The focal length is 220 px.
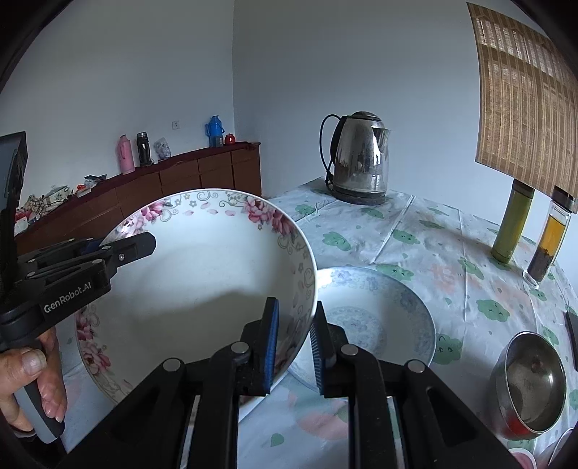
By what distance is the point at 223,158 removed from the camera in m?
1.99

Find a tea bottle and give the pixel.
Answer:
(549, 241)

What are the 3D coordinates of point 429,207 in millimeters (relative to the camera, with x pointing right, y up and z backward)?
(409, 121, -559)

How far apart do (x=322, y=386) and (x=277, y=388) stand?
13.8 cm

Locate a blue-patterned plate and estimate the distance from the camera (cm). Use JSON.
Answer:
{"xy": [375, 320], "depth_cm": 23.6}

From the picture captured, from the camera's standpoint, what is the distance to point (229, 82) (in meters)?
2.05

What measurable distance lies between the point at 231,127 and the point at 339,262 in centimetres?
266.3

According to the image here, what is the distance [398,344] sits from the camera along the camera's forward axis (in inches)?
8.00

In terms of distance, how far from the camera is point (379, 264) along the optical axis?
1.085ft

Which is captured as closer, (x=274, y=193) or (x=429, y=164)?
(x=429, y=164)

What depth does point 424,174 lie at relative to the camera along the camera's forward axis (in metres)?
1.44

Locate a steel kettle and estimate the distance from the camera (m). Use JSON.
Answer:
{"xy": [361, 158], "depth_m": 0.523}

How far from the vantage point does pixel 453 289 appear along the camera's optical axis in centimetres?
27.5

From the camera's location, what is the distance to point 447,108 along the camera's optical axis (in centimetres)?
107.5

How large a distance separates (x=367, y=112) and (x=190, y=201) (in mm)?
524

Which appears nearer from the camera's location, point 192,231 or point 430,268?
point 192,231

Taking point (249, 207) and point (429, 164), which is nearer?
point (249, 207)

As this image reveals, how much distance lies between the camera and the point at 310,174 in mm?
2105

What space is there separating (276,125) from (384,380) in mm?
2411

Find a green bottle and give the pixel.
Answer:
(512, 224)

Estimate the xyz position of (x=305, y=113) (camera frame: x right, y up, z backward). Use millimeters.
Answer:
(136, 1266, -1808)

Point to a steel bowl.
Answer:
(531, 382)
